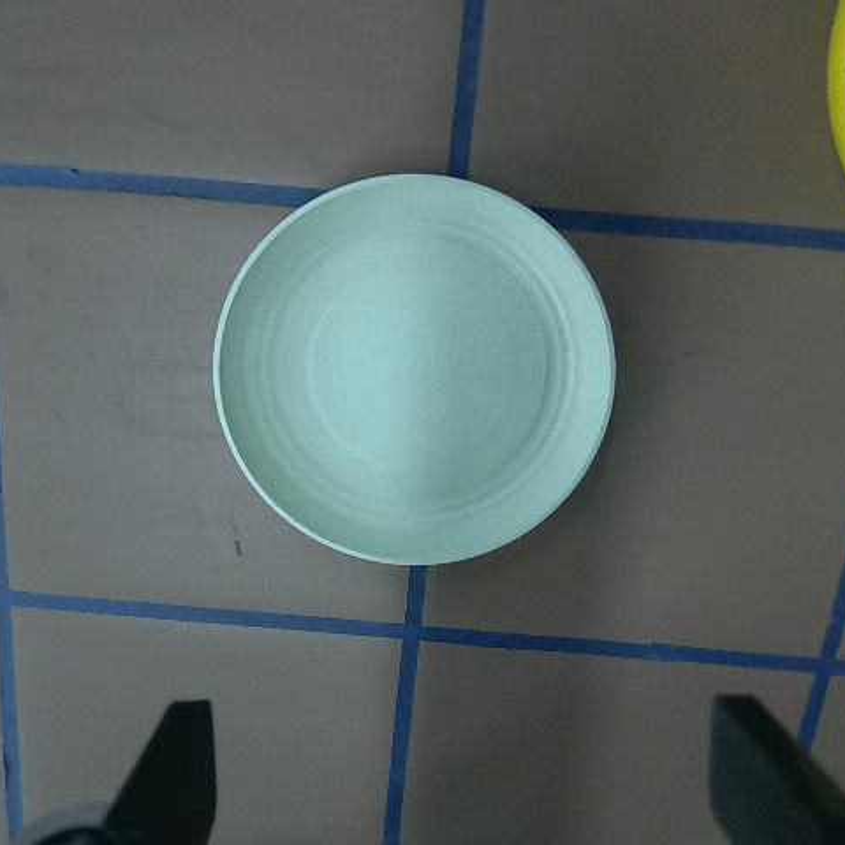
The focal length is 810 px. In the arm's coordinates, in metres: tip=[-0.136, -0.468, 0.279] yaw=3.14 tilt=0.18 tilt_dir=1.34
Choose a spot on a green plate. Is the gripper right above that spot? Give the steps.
Green plate: pixel (414, 367)
Spot straight below the gripper: (438, 388)
Error right in the image ≈ -0.013 m
Error up in the image ≈ 0.012 m
Image right, in the arm's axes = (cos(yaw), sin(yaw)) = (cos(3.14), sin(3.14)) = (-1.000, 0.002)
Image up, in the arm's axes = (-sin(yaw), cos(yaw)) = (-0.002, -1.000)
Move = error right · image right + error up · image up = -0.013 · (-1.000, 0.002) + 0.012 · (-0.002, -1.000) = (0.013, -0.012) m
Target = tip + move = (-0.136, -0.468) + (0.013, -0.012) = (-0.123, -0.480) m
Length of the move = √(0.013² + (-0.012)²) = 0.018 m
Lined up (within 0.02 m)? 0.018 < 0.02, so yes
